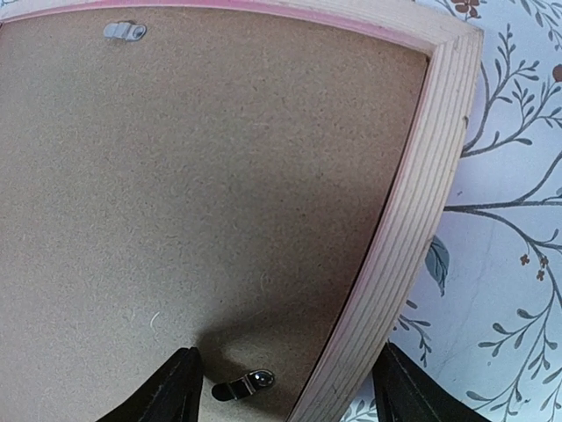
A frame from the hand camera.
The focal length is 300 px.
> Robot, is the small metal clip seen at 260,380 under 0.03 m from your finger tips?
yes
